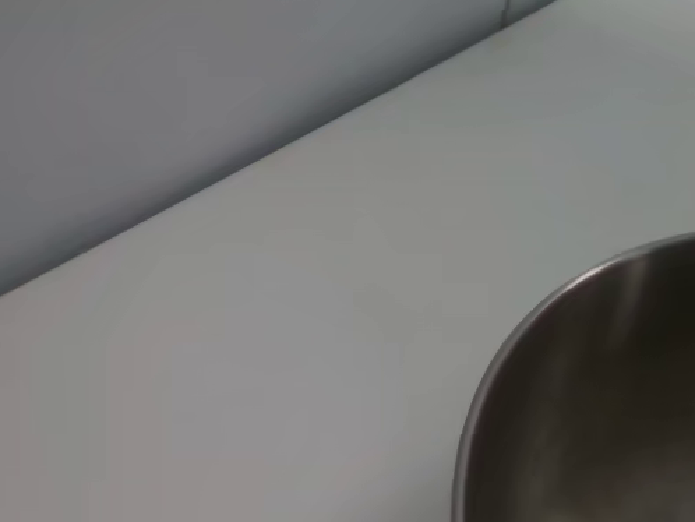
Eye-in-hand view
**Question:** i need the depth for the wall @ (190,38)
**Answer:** 386 millimeters.

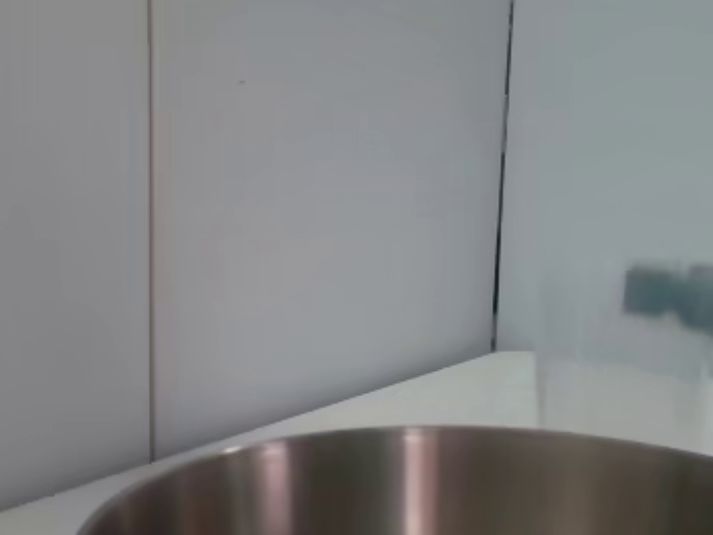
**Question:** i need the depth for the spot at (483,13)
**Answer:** 926 millimeters.

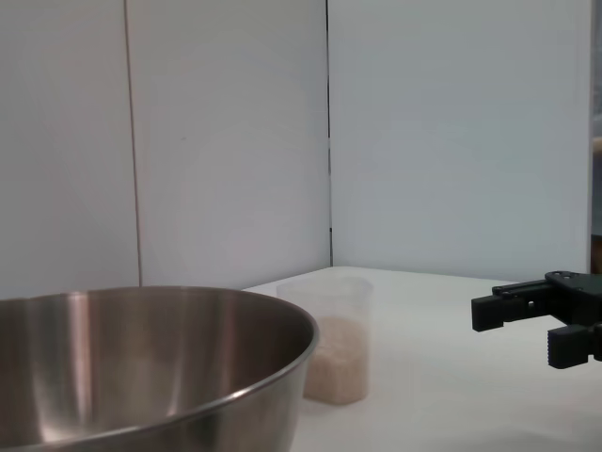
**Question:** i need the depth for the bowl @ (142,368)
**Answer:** 370 millimeters.

